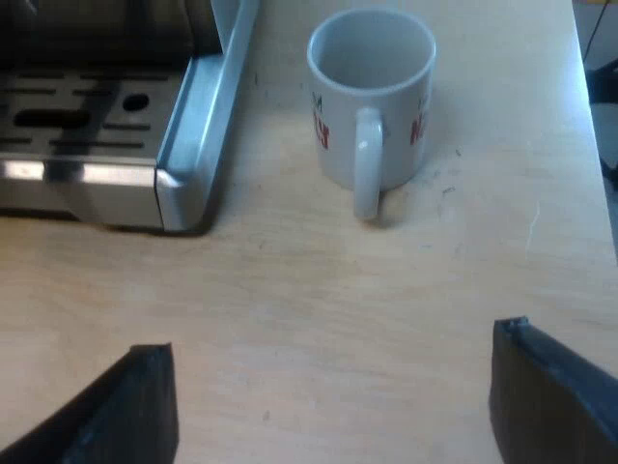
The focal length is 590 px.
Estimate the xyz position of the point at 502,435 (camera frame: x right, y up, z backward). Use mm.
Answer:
(34, -35, -109)

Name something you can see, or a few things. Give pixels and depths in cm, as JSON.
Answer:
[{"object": "white mug", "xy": [372, 101], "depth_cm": 35.6}]

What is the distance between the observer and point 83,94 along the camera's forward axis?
42.5 centimetres

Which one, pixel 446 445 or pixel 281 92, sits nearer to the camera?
pixel 446 445

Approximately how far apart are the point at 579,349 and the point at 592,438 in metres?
0.306

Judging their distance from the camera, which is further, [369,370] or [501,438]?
[369,370]

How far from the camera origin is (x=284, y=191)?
43.7 cm

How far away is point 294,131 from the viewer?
18.54 inches

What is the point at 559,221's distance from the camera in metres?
0.408

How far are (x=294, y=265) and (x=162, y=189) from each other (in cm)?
10.0

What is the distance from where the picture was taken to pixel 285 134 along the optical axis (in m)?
0.470

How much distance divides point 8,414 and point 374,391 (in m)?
0.219

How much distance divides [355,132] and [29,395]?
25.5cm

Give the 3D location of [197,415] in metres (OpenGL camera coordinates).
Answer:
(-0.071, -0.101, -0.348)

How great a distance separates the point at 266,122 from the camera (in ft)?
1.570

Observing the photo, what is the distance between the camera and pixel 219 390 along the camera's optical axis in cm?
35.6

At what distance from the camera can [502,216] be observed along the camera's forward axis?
0.414m

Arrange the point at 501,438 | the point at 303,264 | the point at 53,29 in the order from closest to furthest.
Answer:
the point at 501,438
the point at 303,264
the point at 53,29
